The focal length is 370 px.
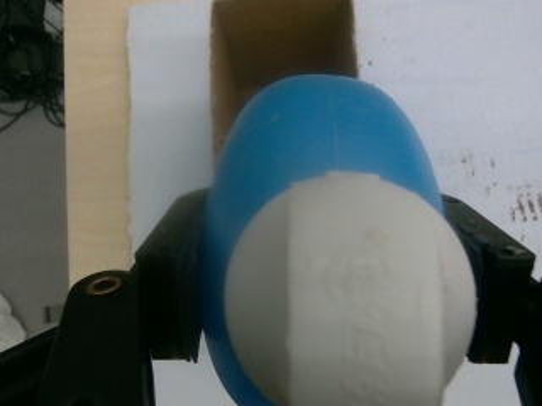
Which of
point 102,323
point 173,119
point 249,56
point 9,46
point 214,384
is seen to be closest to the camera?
point 102,323

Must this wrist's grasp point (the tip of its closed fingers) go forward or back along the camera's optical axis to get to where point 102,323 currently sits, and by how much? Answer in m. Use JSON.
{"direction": "back", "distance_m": 0.053}

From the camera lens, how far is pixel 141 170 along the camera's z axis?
1.391ft

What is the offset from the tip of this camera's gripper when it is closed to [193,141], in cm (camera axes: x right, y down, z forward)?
(-9.9, -7.8, 30.6)

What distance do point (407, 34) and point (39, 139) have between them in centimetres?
112.9

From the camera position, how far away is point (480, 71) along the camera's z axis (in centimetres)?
40.4

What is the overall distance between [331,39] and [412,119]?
148mm

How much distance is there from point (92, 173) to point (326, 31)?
0.309 metres

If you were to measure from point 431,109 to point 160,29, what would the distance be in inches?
12.69

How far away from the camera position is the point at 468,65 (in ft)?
1.330

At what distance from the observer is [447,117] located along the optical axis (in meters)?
0.402

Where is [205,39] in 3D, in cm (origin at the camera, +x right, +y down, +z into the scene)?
(-7.5, -18.8, 42.3)

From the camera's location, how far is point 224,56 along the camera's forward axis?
1.014 feet

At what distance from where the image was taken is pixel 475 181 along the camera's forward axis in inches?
15.56

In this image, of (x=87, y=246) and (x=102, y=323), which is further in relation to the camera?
(x=87, y=246)

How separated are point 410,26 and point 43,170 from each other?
44.12 inches

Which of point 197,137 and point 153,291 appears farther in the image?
point 197,137

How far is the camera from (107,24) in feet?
1.436

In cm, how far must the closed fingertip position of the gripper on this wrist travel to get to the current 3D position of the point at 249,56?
26.4

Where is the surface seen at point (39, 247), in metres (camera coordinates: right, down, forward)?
(-0.694, 0.135, 1.111)

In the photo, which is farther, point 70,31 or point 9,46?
point 9,46

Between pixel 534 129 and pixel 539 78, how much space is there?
0.191ft

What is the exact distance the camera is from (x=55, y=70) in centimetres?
113.8

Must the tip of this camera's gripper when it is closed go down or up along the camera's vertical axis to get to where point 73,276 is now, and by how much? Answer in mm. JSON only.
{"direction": "down", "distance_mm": 79}

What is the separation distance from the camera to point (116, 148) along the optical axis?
43.5 centimetres

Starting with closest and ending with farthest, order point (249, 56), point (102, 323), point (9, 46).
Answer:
point (102, 323), point (249, 56), point (9, 46)

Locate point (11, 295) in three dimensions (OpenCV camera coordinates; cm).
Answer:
(-77.6, 27.6, 110.5)
